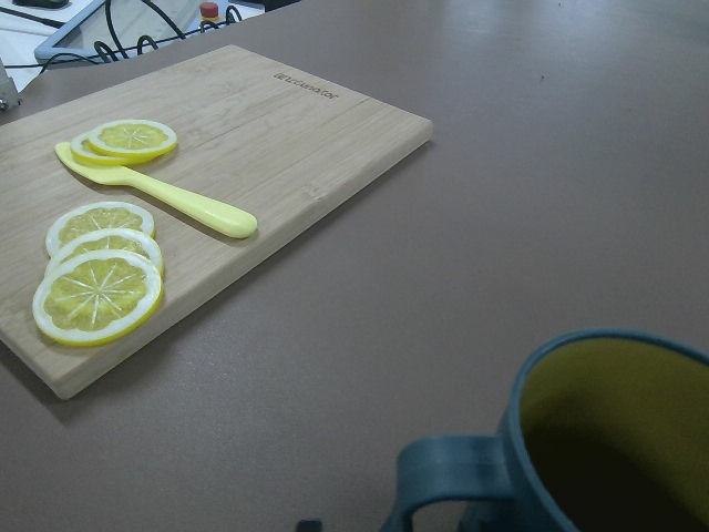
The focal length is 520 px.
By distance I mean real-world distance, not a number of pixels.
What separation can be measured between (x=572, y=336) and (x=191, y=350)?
0.180 m

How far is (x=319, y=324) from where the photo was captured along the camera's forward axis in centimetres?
27.8

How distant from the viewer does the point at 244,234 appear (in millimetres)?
296

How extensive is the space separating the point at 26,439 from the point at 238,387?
0.300 feet

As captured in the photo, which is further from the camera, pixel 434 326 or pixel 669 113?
pixel 669 113

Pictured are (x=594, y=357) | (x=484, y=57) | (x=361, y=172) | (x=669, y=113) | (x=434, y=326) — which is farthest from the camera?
(x=484, y=57)

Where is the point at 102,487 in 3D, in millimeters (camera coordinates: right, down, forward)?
(-102, 88, 208)

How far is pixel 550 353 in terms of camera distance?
0.551 ft

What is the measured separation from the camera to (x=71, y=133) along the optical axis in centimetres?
37.5

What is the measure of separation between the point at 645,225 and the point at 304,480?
29.3 cm

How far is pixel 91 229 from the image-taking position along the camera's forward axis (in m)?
0.292

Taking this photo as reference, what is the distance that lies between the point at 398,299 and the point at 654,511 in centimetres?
15.3

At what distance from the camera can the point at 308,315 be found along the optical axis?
0.925 feet

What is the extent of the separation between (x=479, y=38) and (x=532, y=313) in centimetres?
44.6

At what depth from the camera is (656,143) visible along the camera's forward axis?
451 mm

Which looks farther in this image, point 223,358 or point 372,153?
point 372,153

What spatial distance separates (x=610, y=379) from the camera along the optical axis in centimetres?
18.0

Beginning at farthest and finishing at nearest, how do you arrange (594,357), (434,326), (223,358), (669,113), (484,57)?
(484,57)
(669,113)
(434,326)
(223,358)
(594,357)

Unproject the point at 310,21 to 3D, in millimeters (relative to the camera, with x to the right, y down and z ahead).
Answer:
(-54, -301, 626)

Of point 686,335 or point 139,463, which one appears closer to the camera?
point 139,463

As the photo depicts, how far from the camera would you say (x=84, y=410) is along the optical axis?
233 mm

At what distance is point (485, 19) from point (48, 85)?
51.9 centimetres

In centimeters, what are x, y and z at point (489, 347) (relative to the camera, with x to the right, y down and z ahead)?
(7.1, 4.2, 27.3)
